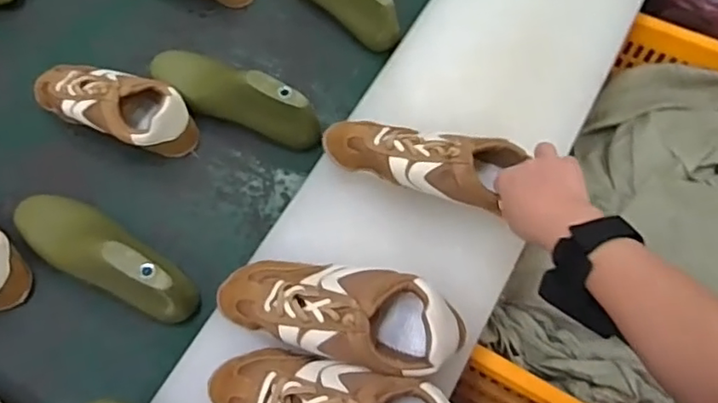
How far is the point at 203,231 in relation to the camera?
0.699m

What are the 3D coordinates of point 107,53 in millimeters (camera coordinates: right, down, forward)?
(-358, -211, 816)

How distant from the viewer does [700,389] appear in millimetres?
369

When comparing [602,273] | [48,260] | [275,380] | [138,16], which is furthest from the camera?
[138,16]

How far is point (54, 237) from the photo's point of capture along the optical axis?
0.645 meters

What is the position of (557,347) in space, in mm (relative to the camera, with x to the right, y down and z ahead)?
(251, 186, 791)

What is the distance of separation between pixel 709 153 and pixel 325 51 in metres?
0.566

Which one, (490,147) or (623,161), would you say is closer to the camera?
(490,147)

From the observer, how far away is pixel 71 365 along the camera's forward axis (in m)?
0.623

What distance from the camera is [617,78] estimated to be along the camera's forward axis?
37.64 inches

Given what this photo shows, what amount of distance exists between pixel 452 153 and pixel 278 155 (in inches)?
9.27

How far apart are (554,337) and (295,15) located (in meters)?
0.559

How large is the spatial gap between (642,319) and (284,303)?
29.9 cm

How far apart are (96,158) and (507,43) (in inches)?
20.92

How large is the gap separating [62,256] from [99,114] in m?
0.178

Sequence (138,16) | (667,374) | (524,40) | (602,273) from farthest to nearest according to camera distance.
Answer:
(138,16) → (524,40) → (602,273) → (667,374)

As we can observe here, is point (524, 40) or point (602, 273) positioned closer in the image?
point (602, 273)

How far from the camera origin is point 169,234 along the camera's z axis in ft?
2.282

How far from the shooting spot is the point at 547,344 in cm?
77.4

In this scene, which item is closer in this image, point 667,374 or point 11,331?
point 667,374

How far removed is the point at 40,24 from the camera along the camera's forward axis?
844 millimetres

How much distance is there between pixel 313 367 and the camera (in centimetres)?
55.3

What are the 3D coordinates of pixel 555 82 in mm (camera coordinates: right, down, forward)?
(224, -137, 706)
